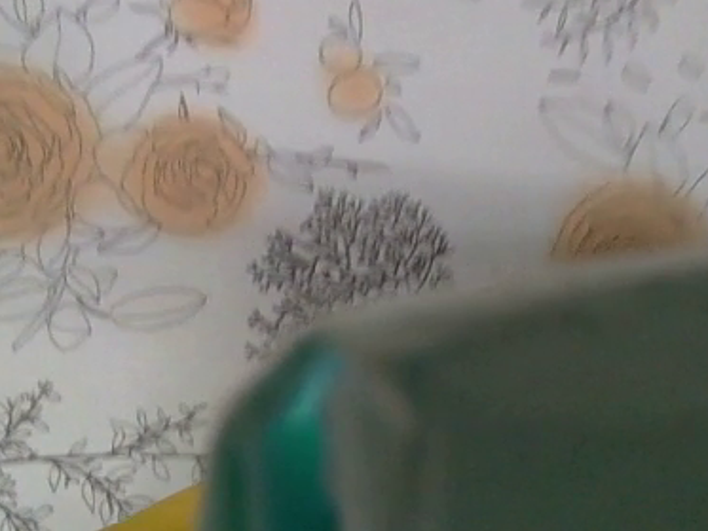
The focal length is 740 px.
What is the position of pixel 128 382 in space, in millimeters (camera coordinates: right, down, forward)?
(-49, 25, 161)

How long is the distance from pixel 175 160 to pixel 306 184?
1.19 inches

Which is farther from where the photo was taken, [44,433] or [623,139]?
[623,139]

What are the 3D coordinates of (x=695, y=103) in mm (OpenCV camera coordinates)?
(86, -41, 184)

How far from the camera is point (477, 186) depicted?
0.17 meters

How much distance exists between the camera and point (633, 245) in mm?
179

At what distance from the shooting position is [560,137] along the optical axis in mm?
178

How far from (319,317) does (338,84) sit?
2.15 inches

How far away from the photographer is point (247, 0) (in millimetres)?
171

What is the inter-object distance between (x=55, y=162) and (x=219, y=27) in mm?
48

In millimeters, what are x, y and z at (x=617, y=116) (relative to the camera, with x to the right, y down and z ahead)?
(65, -37, 181)

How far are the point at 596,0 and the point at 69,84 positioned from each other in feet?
0.43

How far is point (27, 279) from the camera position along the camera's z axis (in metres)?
0.16

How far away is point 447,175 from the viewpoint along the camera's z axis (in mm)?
174

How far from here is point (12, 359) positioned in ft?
0.52

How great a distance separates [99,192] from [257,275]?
40 millimetres

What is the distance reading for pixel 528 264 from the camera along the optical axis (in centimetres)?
17.5

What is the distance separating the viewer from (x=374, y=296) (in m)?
0.17
